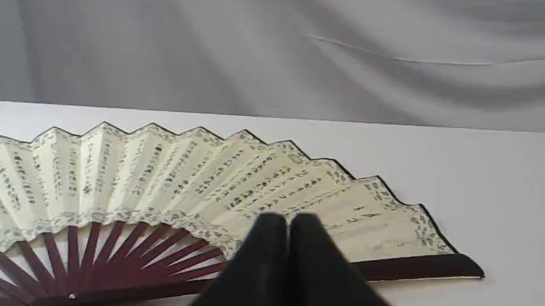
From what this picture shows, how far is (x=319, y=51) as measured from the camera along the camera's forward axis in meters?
1.46

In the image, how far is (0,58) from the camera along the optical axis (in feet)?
4.71

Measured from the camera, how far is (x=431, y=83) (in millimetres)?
1497

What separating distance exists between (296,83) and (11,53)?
0.75m

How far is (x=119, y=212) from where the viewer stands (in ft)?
1.65

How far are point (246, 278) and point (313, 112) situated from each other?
1463 millimetres

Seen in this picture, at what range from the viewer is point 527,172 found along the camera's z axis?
0.60m

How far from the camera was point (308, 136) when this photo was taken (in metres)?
0.66

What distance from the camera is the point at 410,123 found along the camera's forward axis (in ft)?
5.09

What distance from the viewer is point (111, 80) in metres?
1.48

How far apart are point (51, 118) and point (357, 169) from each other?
1.265ft

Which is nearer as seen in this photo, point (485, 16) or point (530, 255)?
point (530, 255)

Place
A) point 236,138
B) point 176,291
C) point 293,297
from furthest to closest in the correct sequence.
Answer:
point 236,138 → point 176,291 → point 293,297

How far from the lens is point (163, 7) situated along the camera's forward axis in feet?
4.57

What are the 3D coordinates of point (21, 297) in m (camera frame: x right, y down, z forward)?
(-0.181, 0.104, 0.407)

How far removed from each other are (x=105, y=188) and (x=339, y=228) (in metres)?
0.23

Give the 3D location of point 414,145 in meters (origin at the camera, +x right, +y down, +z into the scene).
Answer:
(0.170, -0.009, 0.645)

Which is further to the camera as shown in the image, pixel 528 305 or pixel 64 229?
pixel 64 229

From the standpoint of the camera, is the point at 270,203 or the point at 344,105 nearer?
the point at 270,203

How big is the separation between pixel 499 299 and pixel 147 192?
12.75 inches

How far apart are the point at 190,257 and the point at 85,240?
0.314ft

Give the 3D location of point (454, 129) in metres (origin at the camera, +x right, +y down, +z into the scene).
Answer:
(0.233, -0.030, 0.690)

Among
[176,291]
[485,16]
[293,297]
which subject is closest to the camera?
[293,297]
